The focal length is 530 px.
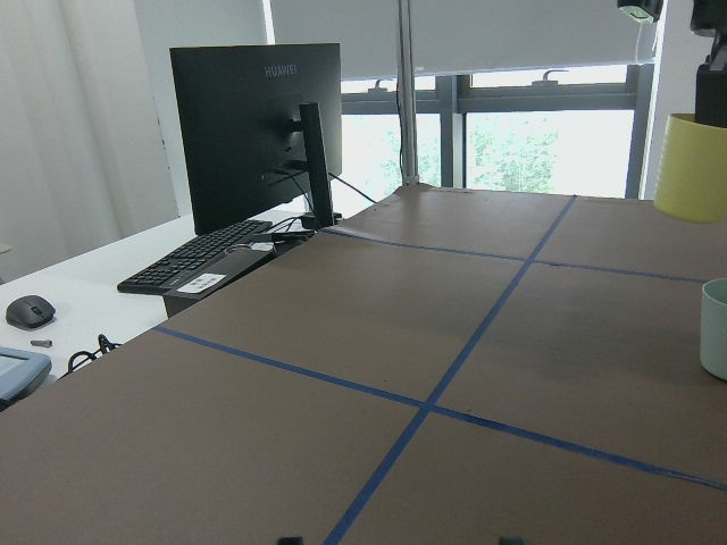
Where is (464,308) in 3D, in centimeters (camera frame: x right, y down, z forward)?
(13.2, 4.4, 69.3)

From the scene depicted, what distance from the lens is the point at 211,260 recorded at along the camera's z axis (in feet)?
3.492

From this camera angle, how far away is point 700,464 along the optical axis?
1.368ft

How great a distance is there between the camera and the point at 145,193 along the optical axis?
2096 millimetres

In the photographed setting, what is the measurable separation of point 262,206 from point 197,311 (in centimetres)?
35.7

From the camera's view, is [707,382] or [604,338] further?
[604,338]

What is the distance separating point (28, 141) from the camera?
2092 mm

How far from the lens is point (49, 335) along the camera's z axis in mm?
877

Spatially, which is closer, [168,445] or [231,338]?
[168,445]

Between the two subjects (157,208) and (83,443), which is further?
(157,208)

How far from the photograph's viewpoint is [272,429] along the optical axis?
49.5 centimetres

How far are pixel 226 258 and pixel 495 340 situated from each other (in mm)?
579

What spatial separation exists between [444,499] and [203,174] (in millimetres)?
682

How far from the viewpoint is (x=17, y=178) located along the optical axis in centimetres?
209.5

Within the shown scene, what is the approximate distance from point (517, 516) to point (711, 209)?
30.2 cm

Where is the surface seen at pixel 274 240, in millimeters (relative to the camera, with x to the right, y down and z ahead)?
(-193, -75, 1142)

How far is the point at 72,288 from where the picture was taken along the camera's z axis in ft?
3.473

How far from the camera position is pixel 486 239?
0.921 meters

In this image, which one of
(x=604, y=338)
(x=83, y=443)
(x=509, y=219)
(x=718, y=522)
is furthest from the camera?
(x=509, y=219)

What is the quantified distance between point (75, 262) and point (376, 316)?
847mm

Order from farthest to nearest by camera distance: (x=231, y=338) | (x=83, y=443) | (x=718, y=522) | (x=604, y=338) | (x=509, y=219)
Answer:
1. (x=509, y=219)
2. (x=231, y=338)
3. (x=604, y=338)
4. (x=83, y=443)
5. (x=718, y=522)

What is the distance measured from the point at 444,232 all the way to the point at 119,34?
1596mm

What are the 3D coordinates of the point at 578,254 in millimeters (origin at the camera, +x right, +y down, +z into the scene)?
(338, -31, 829)
